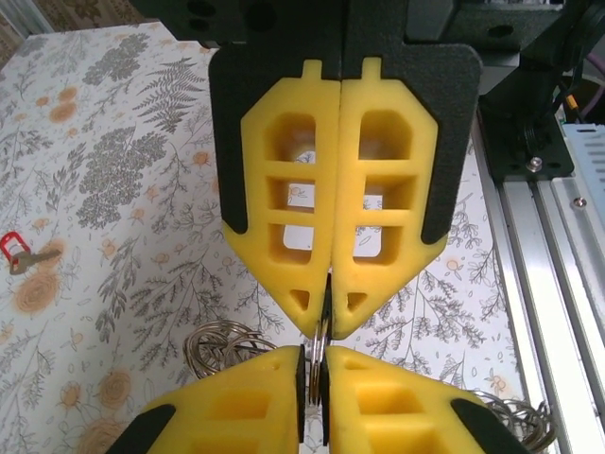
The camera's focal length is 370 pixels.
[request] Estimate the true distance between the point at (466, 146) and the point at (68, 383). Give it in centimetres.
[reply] 36.2 centimetres
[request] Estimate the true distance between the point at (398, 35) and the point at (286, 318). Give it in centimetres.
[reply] 27.0 centimetres
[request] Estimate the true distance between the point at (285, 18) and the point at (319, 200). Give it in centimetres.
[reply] 3.6 centimetres
